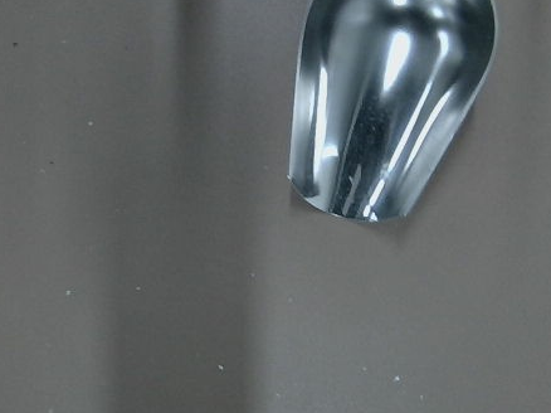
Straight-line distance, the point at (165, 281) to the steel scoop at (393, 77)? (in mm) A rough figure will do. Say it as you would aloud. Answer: one hundred seventy-five millimetres
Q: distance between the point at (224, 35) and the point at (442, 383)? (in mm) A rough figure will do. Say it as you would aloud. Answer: two hundred thirty-eight millimetres
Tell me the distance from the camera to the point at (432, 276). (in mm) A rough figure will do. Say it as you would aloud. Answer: three hundred thirty-five millimetres
